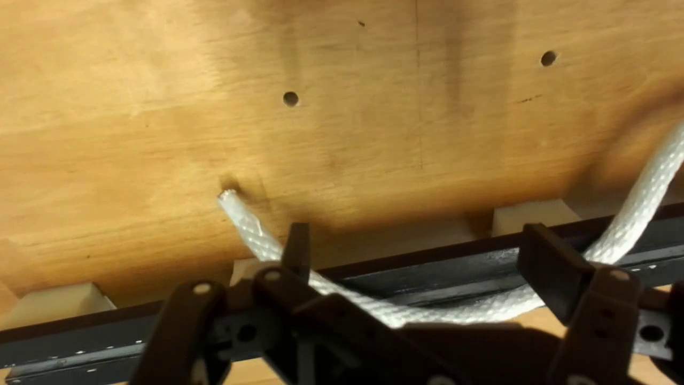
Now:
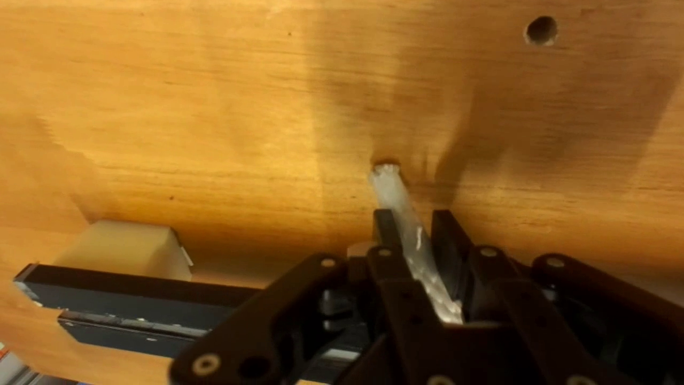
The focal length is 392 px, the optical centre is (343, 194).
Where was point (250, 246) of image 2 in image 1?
[160, 280]
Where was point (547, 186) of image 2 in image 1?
[337, 183]
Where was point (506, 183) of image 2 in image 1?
[313, 187]
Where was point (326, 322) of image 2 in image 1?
on the gripper
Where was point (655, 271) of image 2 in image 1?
[424, 220]
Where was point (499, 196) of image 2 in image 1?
[313, 196]
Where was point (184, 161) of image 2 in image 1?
[92, 225]
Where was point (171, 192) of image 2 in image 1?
[87, 252]
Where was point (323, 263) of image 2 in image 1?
on the gripper
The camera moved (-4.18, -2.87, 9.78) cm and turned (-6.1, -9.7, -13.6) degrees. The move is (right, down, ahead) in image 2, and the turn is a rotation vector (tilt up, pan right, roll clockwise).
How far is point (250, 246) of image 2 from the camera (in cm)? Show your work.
Match in image 1: (160, 280)
Lens distortion: small
With the camera's turn undone = (160, 280) rotated by (6.1, 9.7, 13.6) degrees = (228, 199)
Disparity in y = 199 - 246 = -47 px
Pixels from centre = 199 - 194 = 5 px
Depth = (focal length × move down - pixels from centre × move ahead) / disparity = (392 × (-2.87) - 5 × 9.78) / (-47) = (-1125.04 - 48.9) / (-47) = -1173.94 / (-47) = 25.0 cm
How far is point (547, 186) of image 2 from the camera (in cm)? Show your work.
Match in image 1: (337, 183)
Lens distortion: small
With the camera's turn undone = (337, 183) rotated by (6.1, 9.7, 13.6) degrees = (411, 148)
Disparity in x = 411 - 547 = -136 px
Pixels from centre = 411 - 343 = 68 px
Depth = (focal length × move right - pixels from centre × move ahead) / disparity = (392 × (-4.18) - 68 × 9.78) / (-136) = (-1638.56 - 665.04) / (-136) = -2303.6 / (-136) = 16.9 cm
